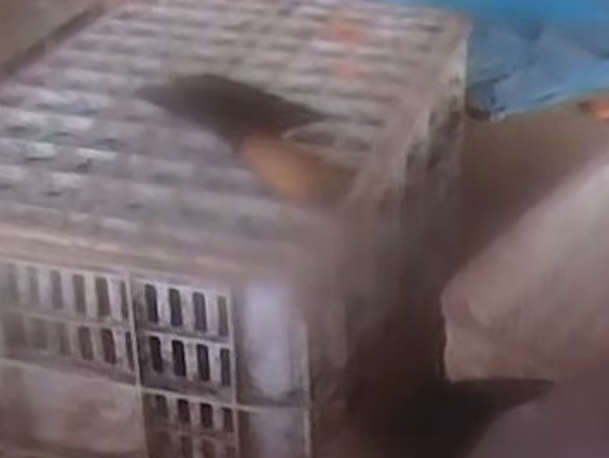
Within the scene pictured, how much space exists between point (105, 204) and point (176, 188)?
0.048 metres

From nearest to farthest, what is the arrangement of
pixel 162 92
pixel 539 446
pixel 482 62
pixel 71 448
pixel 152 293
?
pixel 539 446 → pixel 152 293 → pixel 71 448 → pixel 162 92 → pixel 482 62

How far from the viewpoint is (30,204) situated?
2.362 feet

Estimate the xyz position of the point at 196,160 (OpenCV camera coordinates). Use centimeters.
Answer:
(-7.6, -4.8, 76.0)

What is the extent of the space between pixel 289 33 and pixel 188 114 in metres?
0.202

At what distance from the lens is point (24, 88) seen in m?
0.864

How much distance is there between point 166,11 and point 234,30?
0.075 meters

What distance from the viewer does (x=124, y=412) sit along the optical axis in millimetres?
723

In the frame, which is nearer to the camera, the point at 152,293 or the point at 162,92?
the point at 152,293

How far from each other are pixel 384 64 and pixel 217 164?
242 mm

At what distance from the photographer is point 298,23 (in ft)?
3.261

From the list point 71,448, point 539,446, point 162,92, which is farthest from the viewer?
point 162,92

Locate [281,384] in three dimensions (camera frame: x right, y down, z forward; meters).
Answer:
(-0.014, 0.096, 0.674)

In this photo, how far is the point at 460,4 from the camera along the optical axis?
1916 millimetres

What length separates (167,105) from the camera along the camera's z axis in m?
0.828

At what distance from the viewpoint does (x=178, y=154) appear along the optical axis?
770 mm

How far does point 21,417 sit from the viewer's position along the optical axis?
0.762 meters

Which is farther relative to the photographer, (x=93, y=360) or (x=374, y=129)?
(x=374, y=129)

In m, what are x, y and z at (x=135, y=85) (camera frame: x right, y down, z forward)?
(-0.137, -0.116, 0.869)

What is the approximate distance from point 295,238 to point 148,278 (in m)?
0.093

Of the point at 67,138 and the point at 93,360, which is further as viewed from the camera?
the point at 67,138

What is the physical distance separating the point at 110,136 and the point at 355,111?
0.182m

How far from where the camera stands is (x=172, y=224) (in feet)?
2.259
